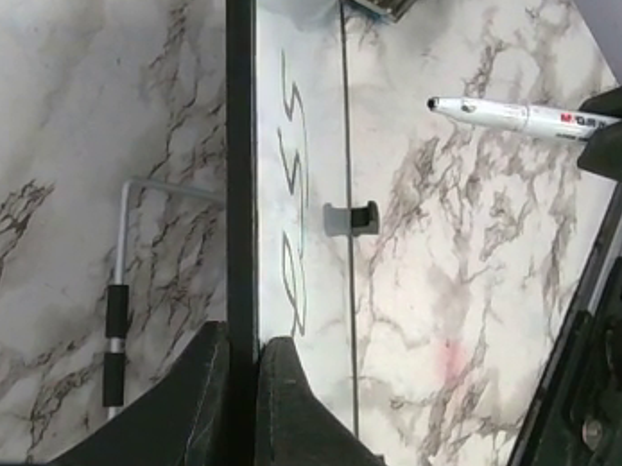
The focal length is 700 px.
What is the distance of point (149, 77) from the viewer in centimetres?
38.1

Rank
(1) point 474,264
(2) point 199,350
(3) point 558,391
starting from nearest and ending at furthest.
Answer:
1. (2) point 199,350
2. (1) point 474,264
3. (3) point 558,391

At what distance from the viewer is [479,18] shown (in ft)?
1.993

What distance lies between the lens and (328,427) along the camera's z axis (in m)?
0.093

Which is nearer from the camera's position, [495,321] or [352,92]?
[352,92]

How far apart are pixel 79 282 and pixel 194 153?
10.1cm

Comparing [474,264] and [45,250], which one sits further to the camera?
[474,264]

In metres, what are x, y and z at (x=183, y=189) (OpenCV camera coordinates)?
(-0.069, -0.023, 0.377)

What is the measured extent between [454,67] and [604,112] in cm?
35.7

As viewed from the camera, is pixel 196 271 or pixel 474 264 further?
pixel 474 264

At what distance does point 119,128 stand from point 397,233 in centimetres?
21.3

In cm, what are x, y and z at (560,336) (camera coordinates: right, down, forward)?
(21.4, 8.9, 61.4)

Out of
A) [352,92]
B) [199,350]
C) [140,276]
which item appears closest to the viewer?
[199,350]

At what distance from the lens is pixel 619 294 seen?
2.215 feet

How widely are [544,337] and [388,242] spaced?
19.6cm

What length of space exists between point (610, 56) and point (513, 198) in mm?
295

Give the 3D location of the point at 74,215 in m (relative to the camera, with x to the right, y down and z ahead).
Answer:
(-0.116, -0.008, 0.339)

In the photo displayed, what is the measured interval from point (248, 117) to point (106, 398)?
0.762 ft

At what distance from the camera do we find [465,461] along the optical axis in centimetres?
50.1

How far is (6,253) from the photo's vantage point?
31.4 cm

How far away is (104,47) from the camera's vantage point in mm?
366

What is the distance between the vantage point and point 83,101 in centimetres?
35.2

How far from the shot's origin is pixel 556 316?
0.612 meters
